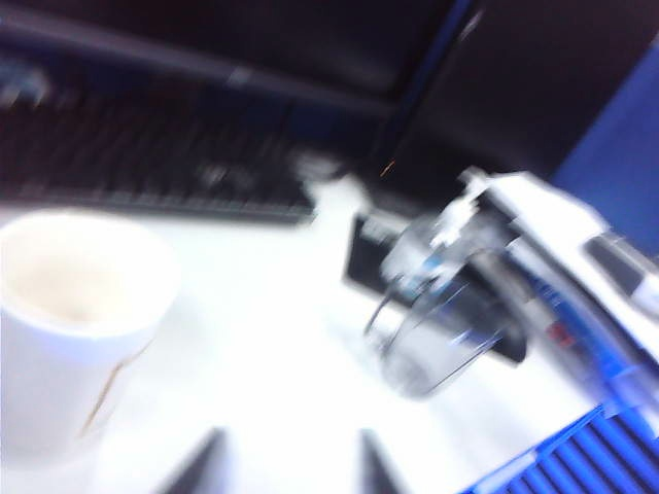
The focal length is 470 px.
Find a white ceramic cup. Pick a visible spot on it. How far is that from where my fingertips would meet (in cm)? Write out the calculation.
Where the fingertips would meet: at (292, 435), depth ≈ 9.5 cm
White ceramic cup: at (71, 330), depth ≈ 19.7 cm
Forward = object depth - fingertip depth = 19.7 - 9.5 = 10.2 cm
Right of the fingertips ≈ -10.3 cm
Down from the fingertips ≈ -0.3 cm
Distance = sqrt(forward^2 + right^2 + down^2) = sqrt(10.2^2 + (-10.3)^2 + (-0.3)^2) = 14.5 cm
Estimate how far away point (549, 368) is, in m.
0.630
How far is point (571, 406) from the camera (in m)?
0.582
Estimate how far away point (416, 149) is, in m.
0.768
